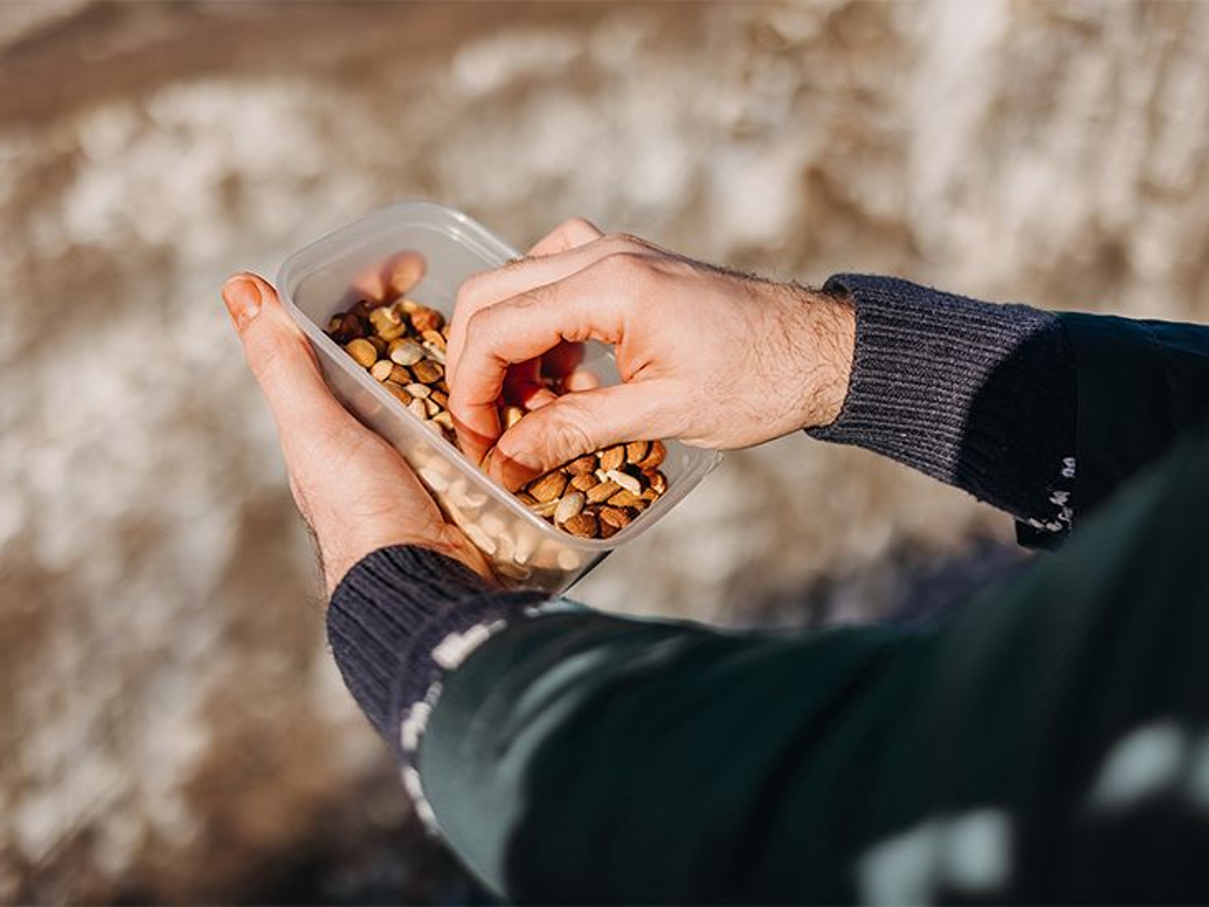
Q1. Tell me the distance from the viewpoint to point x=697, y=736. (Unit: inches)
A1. It's 18.5 inches away.

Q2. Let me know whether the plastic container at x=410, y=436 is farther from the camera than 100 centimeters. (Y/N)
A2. N

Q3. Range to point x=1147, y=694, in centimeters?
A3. Close to 42.0 centimeters.

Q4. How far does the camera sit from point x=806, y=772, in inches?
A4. It's about 17.8 inches away.

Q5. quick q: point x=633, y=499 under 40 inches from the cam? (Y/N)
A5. Y

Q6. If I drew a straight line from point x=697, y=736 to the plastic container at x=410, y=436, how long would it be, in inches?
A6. My estimate is 8.3 inches.

